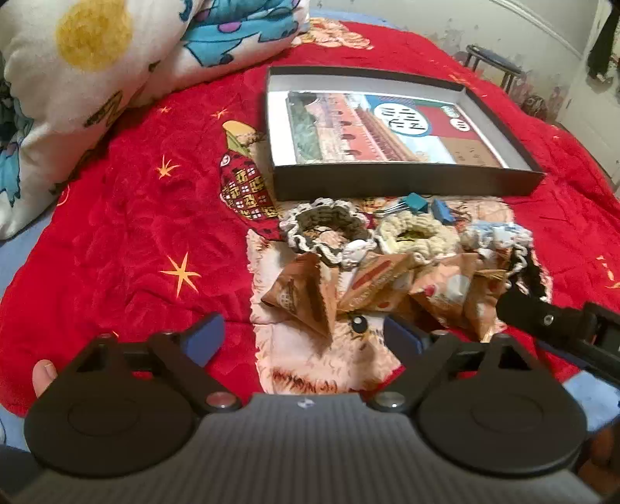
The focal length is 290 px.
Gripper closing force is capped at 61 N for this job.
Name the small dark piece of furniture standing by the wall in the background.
a stool

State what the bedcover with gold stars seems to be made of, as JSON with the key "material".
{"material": "fabric"}

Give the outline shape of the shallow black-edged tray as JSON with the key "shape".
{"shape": "rectangular"}

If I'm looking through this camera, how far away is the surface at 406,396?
around 2.4 inches

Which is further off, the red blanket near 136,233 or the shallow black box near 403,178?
the shallow black box

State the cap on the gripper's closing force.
61 N

